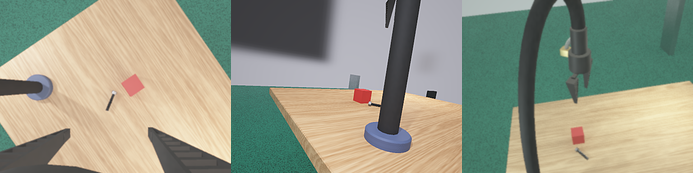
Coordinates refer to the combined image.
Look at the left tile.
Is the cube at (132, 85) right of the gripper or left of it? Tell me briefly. Confirmed: right.
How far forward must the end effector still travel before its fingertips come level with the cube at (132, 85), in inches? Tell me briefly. About 10.5 inches.
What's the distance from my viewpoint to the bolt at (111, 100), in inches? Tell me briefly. The depth is 17.5 inches.
